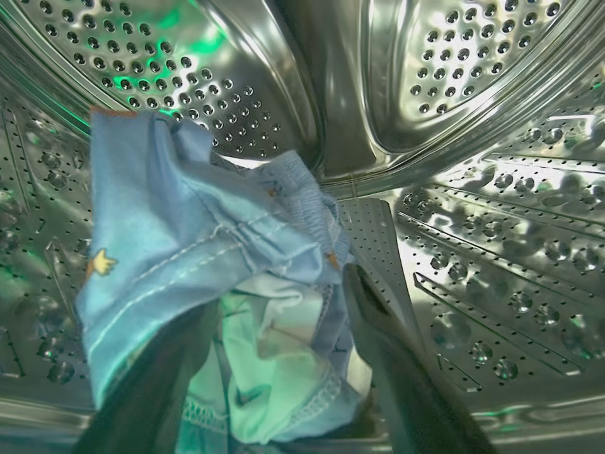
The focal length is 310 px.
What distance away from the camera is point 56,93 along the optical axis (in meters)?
0.23

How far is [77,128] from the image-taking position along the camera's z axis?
0.25m

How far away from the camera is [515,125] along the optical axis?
0.829 ft

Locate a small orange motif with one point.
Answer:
(101,261)

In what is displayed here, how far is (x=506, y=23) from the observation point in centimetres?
21.2

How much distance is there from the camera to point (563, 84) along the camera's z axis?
22.7cm

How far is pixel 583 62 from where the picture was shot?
0.21m

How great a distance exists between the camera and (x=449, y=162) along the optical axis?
0.28 m

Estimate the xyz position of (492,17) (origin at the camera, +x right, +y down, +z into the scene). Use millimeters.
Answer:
(130, -144, 209)

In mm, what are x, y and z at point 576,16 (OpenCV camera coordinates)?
(185, -142, 201)

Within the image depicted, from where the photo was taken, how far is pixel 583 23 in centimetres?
20.3

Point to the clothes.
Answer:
[171,215]
